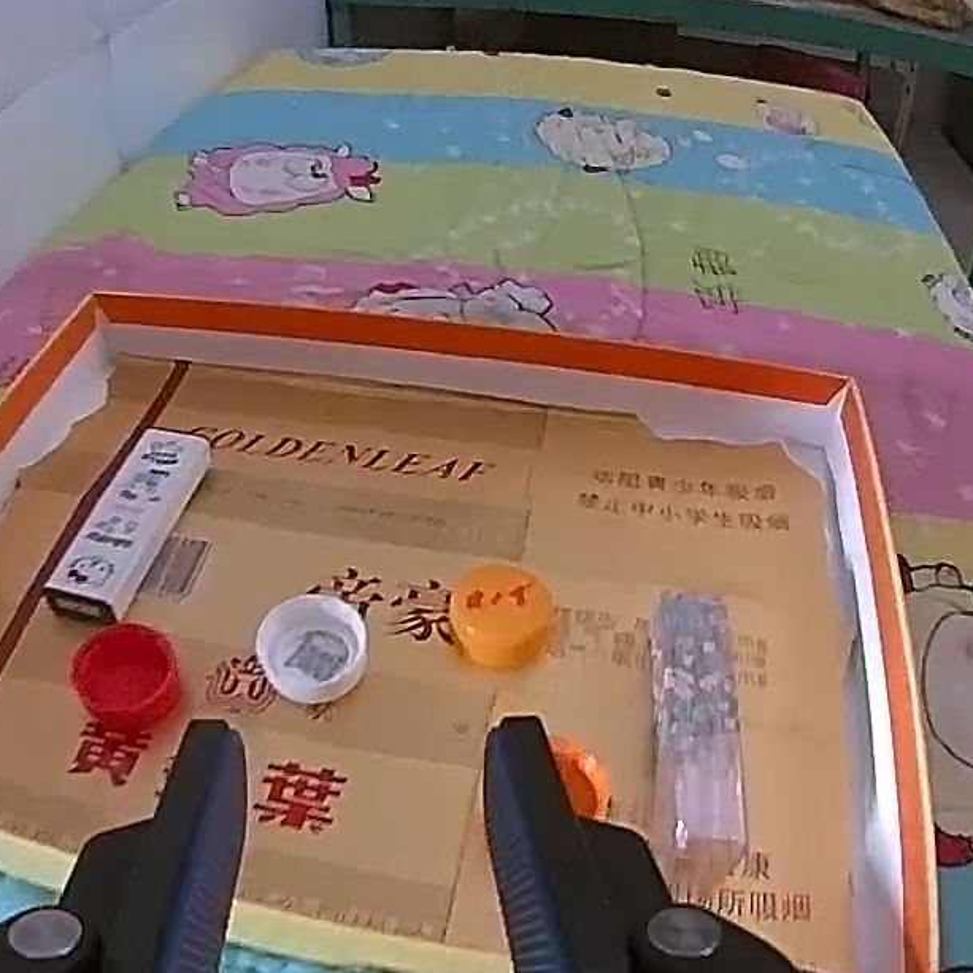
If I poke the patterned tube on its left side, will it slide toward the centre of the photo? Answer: no
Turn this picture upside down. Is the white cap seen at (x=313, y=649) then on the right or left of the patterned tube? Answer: right
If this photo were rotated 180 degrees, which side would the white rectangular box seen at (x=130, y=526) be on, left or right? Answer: right
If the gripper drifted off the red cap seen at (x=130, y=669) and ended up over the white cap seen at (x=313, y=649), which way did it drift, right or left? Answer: right
